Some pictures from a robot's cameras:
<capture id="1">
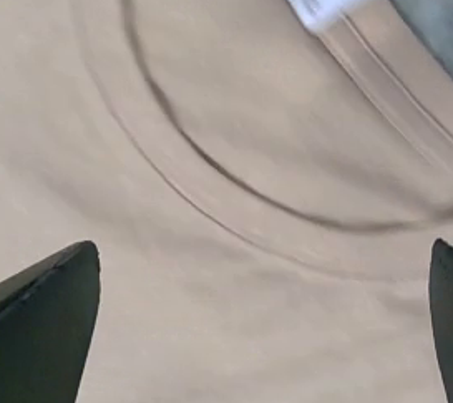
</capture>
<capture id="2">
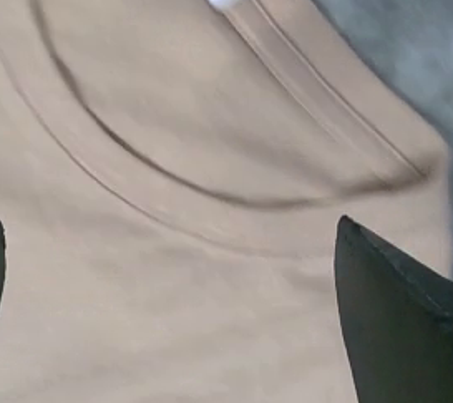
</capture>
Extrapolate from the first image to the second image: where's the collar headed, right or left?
left
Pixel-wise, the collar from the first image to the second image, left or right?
left
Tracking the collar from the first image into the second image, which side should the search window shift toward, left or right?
left
